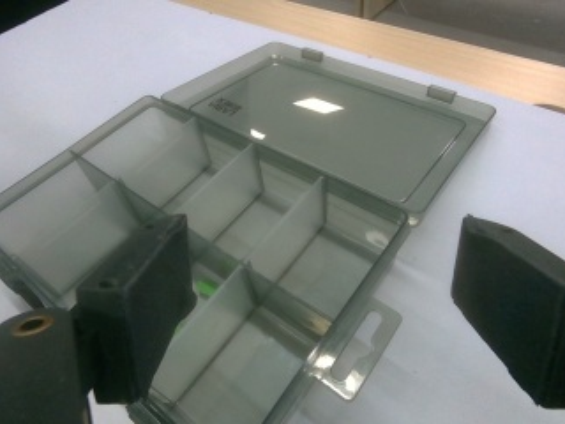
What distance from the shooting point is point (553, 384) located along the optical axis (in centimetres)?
6.7

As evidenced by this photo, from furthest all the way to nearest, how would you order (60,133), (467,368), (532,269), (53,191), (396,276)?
(60,133) → (53,191) → (396,276) → (467,368) → (532,269)

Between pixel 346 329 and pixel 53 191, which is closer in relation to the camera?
pixel 346 329

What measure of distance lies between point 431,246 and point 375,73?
15.8 cm

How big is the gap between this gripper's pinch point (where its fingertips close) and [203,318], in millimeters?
75

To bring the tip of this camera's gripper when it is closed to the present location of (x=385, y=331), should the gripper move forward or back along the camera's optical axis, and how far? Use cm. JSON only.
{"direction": "forward", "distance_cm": 4.2}

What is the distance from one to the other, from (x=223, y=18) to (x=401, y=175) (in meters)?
0.285

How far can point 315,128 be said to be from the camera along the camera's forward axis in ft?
0.937

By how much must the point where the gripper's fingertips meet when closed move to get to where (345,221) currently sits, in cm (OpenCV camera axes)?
(2.8, -0.3, 11.8)

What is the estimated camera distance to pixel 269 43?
14.49 inches

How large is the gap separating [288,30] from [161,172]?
269mm

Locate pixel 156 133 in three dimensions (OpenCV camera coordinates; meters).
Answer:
(-0.090, -0.056, 0.276)

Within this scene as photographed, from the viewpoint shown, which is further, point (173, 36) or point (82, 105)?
point (173, 36)

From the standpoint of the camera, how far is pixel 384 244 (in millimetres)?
219

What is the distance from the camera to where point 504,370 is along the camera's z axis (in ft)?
0.566

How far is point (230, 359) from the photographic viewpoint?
187 mm

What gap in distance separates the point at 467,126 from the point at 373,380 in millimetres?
189

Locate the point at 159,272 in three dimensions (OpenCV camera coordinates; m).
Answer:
(-0.025, 0.013, 0.079)

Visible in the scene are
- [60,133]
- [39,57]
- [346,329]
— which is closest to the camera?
[346,329]

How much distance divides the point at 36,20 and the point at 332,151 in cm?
41.5

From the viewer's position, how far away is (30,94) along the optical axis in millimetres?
356

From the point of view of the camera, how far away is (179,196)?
0.256 meters

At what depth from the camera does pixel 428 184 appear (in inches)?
9.55

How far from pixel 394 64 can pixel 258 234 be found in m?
0.205

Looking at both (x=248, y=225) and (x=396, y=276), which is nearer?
(x=396, y=276)

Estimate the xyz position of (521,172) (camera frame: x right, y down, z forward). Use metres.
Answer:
(0.153, -0.025, 0.242)

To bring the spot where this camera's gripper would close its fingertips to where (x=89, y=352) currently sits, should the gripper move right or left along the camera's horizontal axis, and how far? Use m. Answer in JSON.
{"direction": "left", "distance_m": 0.042}
